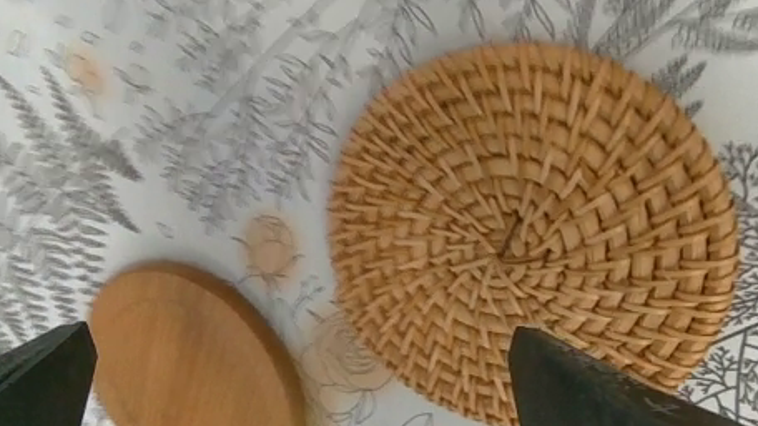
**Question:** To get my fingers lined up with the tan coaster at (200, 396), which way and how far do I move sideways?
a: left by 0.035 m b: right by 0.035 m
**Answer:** a

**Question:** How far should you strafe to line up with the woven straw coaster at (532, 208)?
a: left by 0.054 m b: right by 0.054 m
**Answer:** b

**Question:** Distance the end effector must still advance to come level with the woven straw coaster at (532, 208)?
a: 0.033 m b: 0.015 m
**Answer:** a

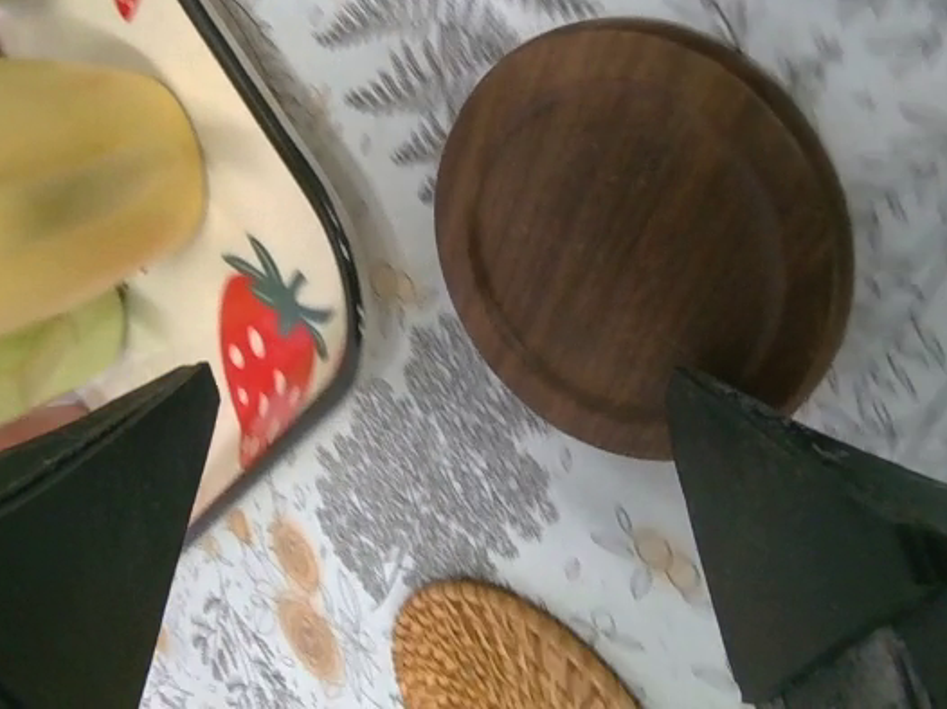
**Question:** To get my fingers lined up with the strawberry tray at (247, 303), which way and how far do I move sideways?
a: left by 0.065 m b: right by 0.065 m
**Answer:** a

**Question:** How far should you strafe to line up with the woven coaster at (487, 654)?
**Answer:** right by 0.013 m

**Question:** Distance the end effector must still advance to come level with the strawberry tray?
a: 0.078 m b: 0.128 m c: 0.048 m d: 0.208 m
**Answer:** a

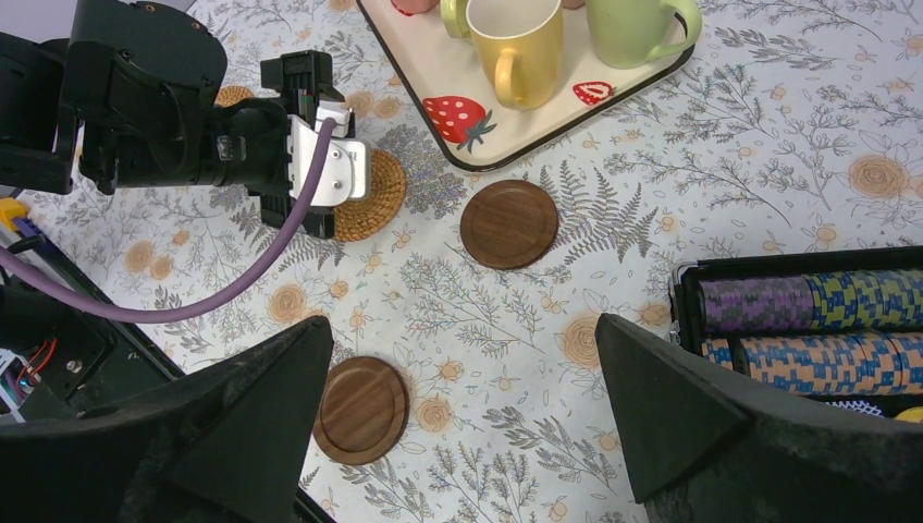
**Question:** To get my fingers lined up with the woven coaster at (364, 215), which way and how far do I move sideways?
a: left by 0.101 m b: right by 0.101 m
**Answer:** a

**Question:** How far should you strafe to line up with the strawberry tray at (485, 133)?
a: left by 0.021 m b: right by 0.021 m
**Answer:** b

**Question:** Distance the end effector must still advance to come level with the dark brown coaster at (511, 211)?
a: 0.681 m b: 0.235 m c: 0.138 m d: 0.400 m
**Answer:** b

